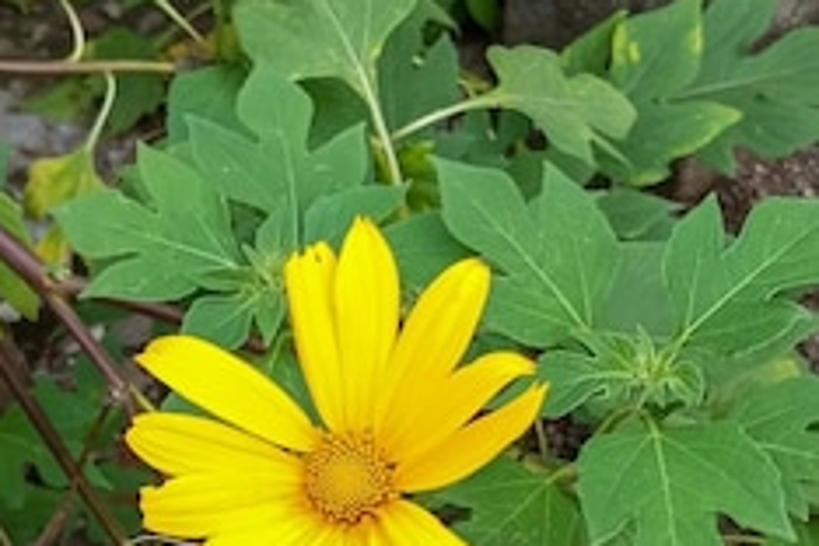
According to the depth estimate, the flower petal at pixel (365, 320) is 66.7 centimetres from the camera.
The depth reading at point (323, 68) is 78.9 centimetres.
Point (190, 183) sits 70.8 centimetres from the camera.
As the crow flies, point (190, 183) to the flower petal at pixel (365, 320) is 6.5 centimetres.
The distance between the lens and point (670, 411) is 69.9 centimetres.
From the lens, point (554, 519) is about 72.4 centimetres away.
